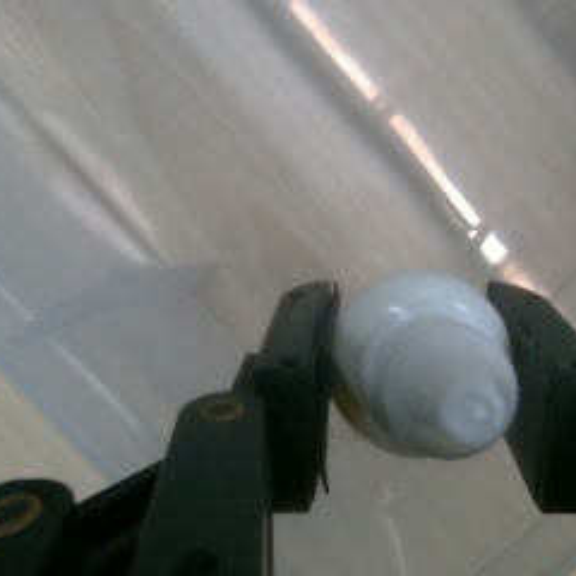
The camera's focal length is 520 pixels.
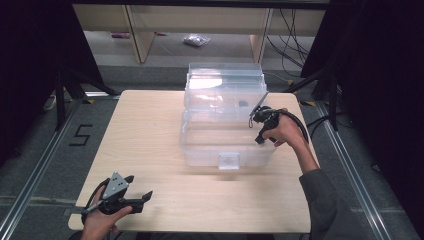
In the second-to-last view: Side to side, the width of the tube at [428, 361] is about 29 millimetres.
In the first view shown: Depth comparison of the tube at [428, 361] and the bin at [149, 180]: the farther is the bin.
